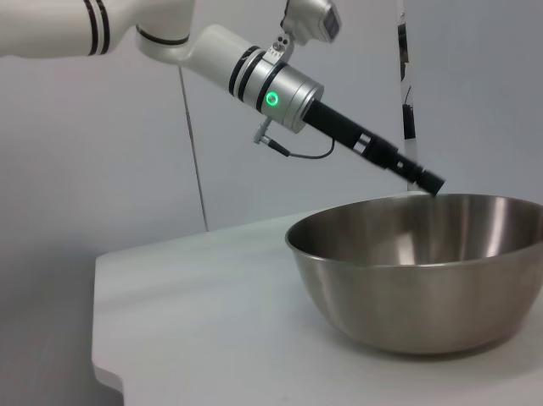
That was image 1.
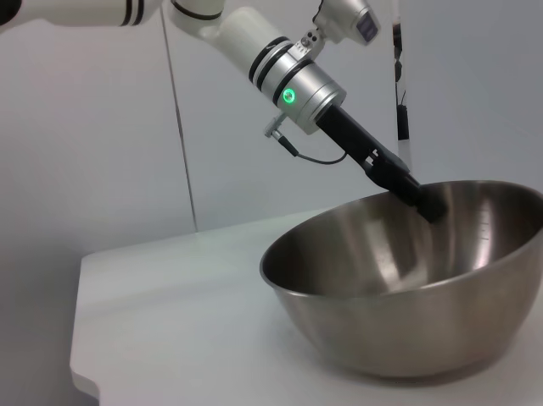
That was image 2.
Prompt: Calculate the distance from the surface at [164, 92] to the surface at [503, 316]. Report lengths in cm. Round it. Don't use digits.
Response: Sixty-nine centimetres.

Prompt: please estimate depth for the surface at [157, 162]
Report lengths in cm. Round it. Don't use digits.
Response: Ninety-two centimetres.

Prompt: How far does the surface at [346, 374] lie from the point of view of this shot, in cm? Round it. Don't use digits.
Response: Forty-five centimetres.

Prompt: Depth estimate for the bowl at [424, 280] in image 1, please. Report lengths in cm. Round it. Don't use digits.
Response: Forty-one centimetres.

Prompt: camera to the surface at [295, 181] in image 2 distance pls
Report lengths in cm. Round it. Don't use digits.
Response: One hundred centimetres.

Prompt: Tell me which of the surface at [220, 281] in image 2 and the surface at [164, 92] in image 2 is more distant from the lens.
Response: The surface at [164, 92] in image 2.

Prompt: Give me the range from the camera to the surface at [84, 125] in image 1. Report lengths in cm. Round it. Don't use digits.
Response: Eighty-nine centimetres.

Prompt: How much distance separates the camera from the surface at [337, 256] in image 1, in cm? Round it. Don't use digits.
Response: Fifty-nine centimetres.

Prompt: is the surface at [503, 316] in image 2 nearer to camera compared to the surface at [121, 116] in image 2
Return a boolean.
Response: True

